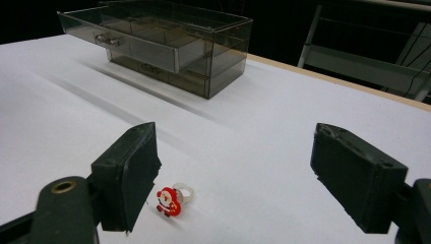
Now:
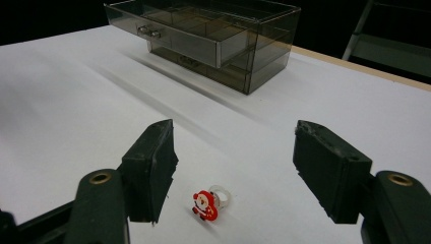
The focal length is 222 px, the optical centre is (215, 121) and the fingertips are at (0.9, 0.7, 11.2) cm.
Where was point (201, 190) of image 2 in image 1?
[164, 187]
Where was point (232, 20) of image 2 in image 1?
[190, 30]
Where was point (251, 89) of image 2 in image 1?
[211, 94]
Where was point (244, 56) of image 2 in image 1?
[202, 62]
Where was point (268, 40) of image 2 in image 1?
[224, 48]
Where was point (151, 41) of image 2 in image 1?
[110, 49]
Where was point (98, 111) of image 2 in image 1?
[54, 120]
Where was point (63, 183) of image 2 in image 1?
[16, 195]
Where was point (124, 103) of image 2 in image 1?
[83, 111]
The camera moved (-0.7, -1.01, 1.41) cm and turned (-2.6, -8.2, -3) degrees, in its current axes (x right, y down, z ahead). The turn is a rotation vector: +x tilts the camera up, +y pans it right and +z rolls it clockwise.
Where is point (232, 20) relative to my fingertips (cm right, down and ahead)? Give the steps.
Same point in image 1: (190, 30)
Lens distortion: small
Corrected for the turn = (190, 30) rotated by (2.6, 8.2, 3) degrees = (227, 18)
Parallax in x = 227 - 232 = -5 px, too small to triangulate
Estimated depth ≈ 29.2 cm
Right of the camera = (x - centre x) × depth / focal length = (232 - 215) × 29.2 / 222 = 2.2 cm
Down from the camera = (y - centre y) × depth / focal length = (20 - 121) × 29.2 / 222 = -13.3 cm
From the fingertips = (right, down, depth) - fingertips = (2.2, -13.3, 29.2) - (0.9, 0.7, 11.2) = (1.3, -14.0, 18.0) cm
Between the fingers? no
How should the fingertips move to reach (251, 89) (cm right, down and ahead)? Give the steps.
Same point in image 1: (211, 94)
Lens distortion: small
Corrected for the turn = (211, 94) rotated by (2.6, 8.2, 3) degrees = (245, 84)
Parallax in x = 245 - 251 = -6 px, too small to triangulate
Estimated depth ≈ 33.0 cm
Right of the camera = (x - centre x) × depth / focal length = (251 - 215) × 33.0 / 222 = 5.4 cm
Down from the camera = (y - centre y) × depth / focal length = (89 - 121) × 33.0 / 222 = -4.8 cm
From the fingertips = (right, down, depth) - fingertips = (5.4, -4.8, 33.0) - (0.9, 0.7, 11.2) = (4.5, -5.5, 21.8) cm
Between the fingers? no
